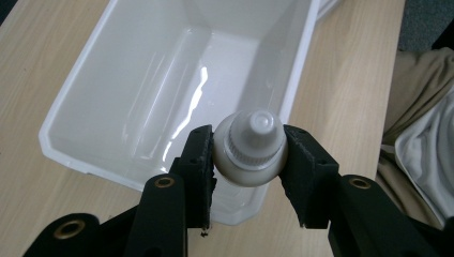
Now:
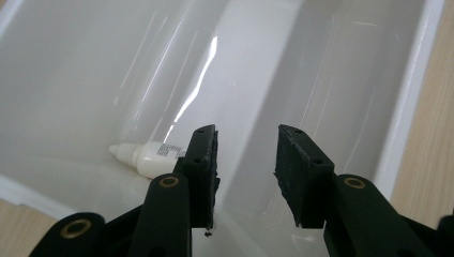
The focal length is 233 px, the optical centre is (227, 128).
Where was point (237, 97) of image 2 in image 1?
[215, 114]
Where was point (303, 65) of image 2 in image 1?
[263, 88]
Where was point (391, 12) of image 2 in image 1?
[325, 46]
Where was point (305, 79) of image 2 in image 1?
[265, 98]
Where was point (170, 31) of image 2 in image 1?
[166, 69]
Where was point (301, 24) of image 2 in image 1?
[260, 58]
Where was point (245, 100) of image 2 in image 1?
[222, 115]
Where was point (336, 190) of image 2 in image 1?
on the gripper
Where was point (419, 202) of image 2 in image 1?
hidden
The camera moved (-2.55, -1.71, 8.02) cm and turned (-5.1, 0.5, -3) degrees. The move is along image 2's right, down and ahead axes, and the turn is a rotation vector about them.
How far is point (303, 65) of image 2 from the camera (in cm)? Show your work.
In image 1: (263, 88)
Lens distortion: small
With the camera's turn undone = (263, 88) rotated by (5.1, -0.5, 3) degrees = (264, 68)
Parallax in x = 264 - 303 = -39 px
Pixels from centre = 264 - 227 = 37 px
Depth = (focal length * move right - pixels from centre * move ahead) / parallax = (233 * (-2.55) - 37 * 8.02) / (-39) = (-594.15 - 296.74) / (-39) = -890.89 / (-39) = 22.8 cm
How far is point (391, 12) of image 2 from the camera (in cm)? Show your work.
In image 1: (325, 46)
Lens distortion: small
With the camera's turn undone = (325, 46) rotated by (5.1, -0.5, 3) degrees = (331, 28)
Parallax in x = 331 - 391 = -60 px
Pixels from centre = 331 - 227 = 104 px
Depth = (focal length * move right - pixels from centre * move ahead) / parallax = (233 * (-2.55) - 104 * 8.02) / (-60) = (-594.15 - 834.08) / (-60) = -1428.23 / (-60) = 23.8 cm
